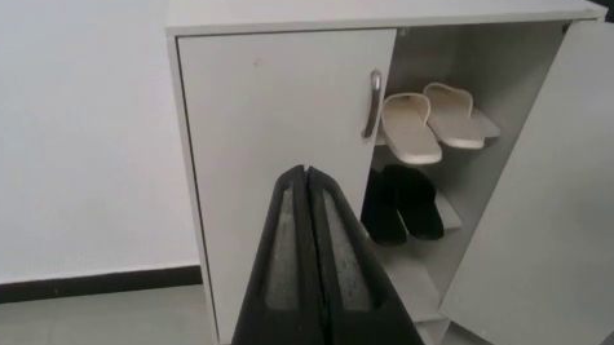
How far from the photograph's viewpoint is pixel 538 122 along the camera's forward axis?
676mm

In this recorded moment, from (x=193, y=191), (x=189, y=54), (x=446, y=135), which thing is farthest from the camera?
(x=446, y=135)

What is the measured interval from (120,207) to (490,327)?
0.868 meters

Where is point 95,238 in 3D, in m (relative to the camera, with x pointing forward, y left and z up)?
(0.994, 0.523, -0.162)

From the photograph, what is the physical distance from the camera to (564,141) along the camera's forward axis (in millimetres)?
676

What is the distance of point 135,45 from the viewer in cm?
75.3

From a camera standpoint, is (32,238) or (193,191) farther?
(32,238)

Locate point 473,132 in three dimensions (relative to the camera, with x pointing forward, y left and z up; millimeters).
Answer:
(735, -276, 66)

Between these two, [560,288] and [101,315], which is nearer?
[560,288]

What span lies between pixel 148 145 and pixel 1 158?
29.5cm

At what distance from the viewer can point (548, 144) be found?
689mm

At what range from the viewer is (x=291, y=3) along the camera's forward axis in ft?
1.710

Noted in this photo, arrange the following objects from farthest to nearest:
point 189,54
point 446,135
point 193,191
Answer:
point 446,135, point 193,191, point 189,54

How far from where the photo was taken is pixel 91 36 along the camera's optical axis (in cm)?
72.8

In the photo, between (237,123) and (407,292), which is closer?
(237,123)

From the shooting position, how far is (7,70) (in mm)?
725

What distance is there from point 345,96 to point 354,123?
46 mm

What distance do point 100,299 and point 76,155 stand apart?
460mm

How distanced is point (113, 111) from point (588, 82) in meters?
0.793

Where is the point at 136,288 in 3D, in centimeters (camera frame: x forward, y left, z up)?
(111.6, 47.2, -32.1)

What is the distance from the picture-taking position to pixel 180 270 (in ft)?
3.657

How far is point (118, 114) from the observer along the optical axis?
820 mm

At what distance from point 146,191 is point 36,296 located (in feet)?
1.540
